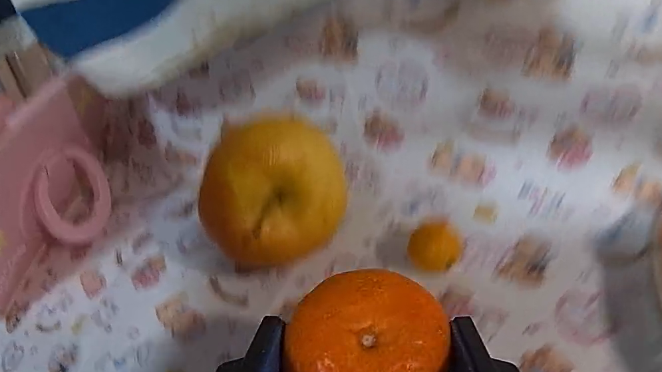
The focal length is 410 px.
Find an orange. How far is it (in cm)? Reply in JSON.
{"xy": [365, 352], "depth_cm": 10.1}
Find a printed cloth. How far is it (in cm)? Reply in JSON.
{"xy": [539, 108], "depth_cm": 22.5}
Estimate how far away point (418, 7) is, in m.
0.210
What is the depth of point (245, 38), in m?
0.265
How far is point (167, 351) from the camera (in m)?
0.215
